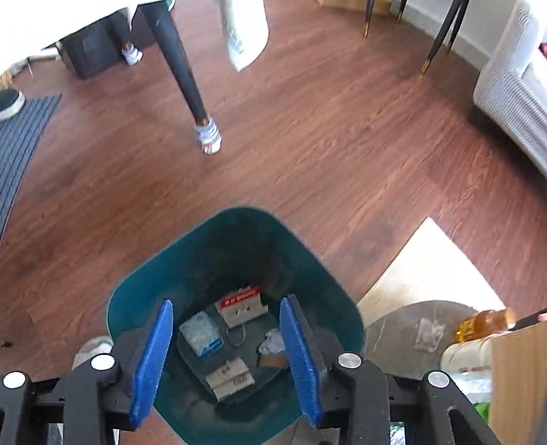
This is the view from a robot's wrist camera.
The depth offset of the crumpled paper ball seen at (271, 340) relative to the dark teal bin seen at (145, 285) is 0.195 metres.
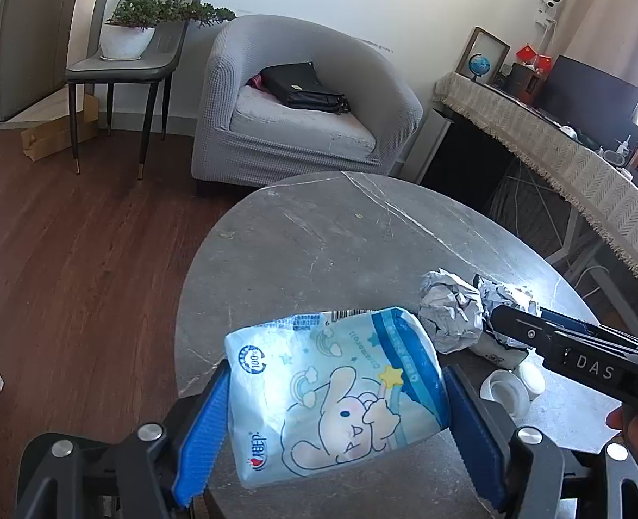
The depth offset of pixel (118, 387) relative to the blue tissue pack seen at (336, 393) is 0.476 metres.
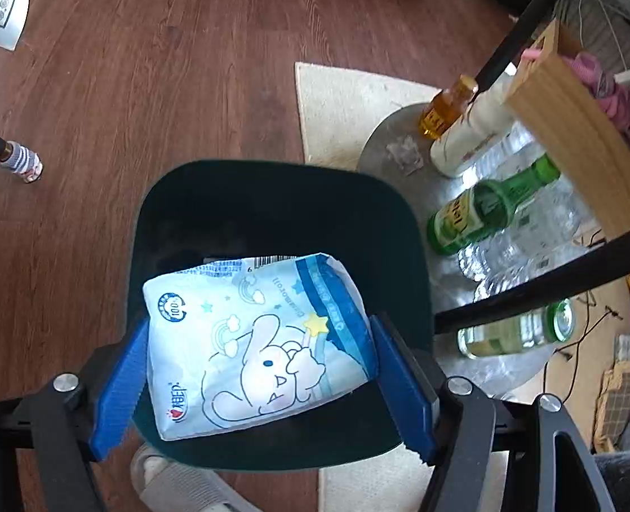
The depth offset of pixel (121, 486) relative to the open dark green trash bin seen at (276, 201) is 0.063 metres.
